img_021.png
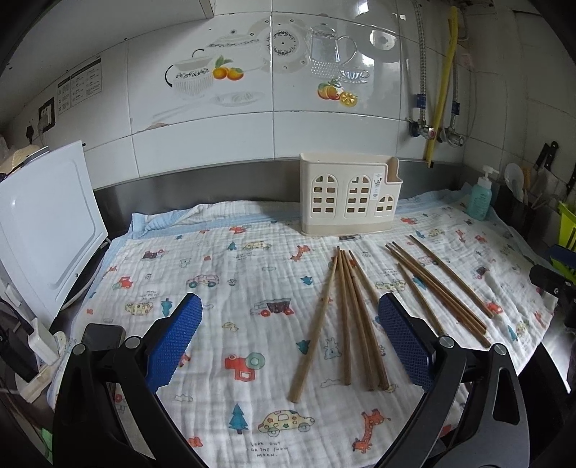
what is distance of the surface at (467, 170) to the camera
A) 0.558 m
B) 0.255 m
A

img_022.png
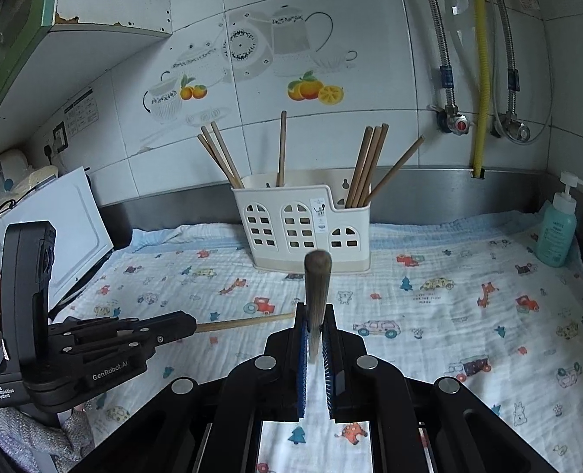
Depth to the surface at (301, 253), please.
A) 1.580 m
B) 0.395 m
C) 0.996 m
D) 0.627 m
B

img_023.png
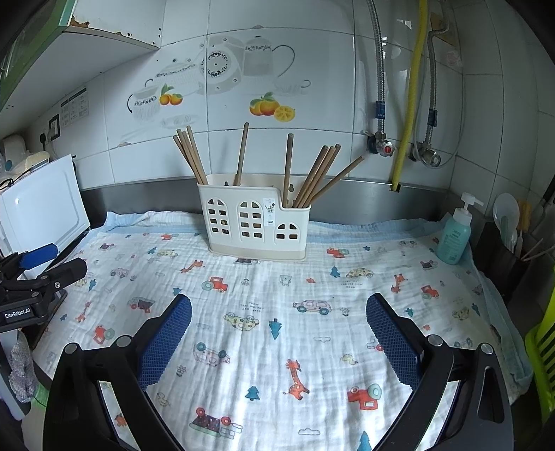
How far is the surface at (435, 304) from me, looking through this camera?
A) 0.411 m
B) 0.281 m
B

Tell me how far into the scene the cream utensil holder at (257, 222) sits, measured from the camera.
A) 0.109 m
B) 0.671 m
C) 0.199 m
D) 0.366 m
D

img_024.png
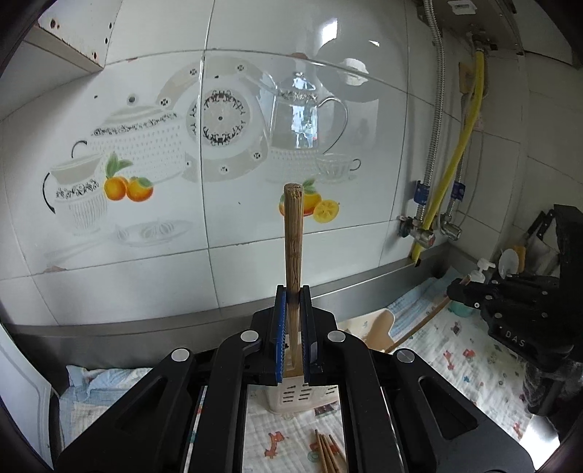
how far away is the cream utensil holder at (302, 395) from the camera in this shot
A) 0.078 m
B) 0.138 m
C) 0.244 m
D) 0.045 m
C

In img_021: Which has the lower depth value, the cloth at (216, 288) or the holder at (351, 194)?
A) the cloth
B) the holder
A

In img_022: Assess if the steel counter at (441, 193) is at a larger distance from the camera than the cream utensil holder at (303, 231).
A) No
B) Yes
B

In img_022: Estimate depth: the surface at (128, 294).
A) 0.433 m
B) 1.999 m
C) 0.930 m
A

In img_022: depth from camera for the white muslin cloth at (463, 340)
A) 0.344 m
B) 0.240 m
B

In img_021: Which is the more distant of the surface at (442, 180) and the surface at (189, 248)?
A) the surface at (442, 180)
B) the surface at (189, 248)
A

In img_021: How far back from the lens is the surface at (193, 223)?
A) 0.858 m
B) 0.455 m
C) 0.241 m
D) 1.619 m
B

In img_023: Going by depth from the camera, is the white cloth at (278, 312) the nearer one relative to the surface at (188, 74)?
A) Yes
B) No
A

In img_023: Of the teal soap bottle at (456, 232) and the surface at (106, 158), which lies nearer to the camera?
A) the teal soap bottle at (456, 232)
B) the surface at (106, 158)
A

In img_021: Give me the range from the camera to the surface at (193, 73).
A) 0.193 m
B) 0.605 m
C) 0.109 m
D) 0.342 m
D

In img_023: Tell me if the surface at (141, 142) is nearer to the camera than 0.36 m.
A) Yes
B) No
B

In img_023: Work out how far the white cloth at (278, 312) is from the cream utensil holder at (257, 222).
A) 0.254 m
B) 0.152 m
B

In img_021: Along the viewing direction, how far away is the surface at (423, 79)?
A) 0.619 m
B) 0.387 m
B

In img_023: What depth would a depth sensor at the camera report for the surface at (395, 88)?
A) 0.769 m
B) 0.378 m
B

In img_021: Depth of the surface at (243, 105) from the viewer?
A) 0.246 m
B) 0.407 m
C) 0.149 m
B

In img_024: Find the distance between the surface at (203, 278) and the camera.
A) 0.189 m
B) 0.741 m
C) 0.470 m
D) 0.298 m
D

